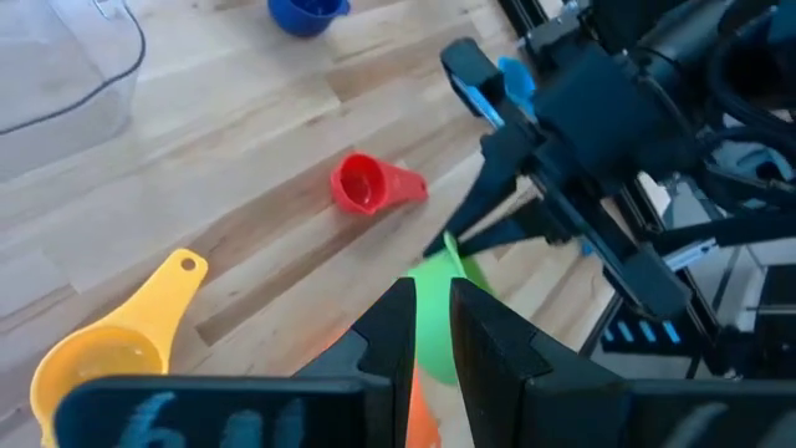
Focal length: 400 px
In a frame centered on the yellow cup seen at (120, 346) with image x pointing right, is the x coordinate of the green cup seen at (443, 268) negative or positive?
positive
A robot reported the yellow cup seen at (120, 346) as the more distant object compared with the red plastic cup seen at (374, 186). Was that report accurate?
no
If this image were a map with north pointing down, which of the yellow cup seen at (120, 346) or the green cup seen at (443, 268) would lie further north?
the yellow cup
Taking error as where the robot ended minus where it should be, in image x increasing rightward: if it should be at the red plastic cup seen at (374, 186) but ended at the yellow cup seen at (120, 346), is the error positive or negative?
negative
